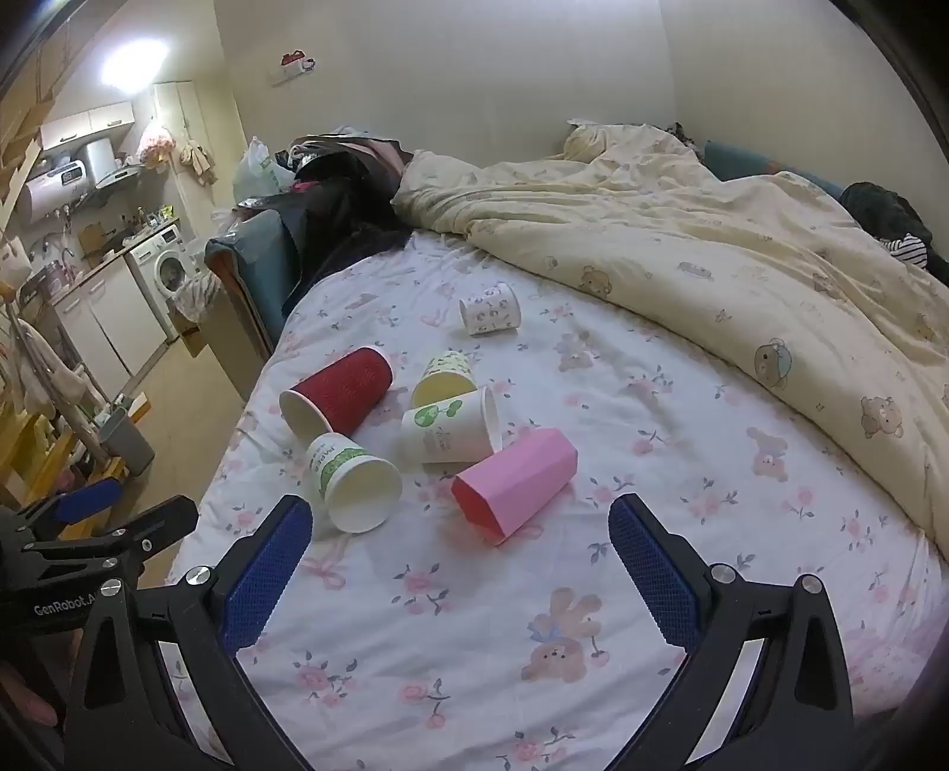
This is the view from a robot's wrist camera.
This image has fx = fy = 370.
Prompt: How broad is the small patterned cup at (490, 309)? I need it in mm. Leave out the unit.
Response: 78

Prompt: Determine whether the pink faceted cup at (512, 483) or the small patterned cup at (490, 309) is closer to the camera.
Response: pink faceted cup

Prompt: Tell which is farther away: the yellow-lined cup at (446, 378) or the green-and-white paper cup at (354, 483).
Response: yellow-lined cup

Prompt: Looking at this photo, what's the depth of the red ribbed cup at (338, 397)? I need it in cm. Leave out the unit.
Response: 35.7

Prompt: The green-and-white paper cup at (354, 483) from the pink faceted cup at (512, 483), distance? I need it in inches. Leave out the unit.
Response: 5.0

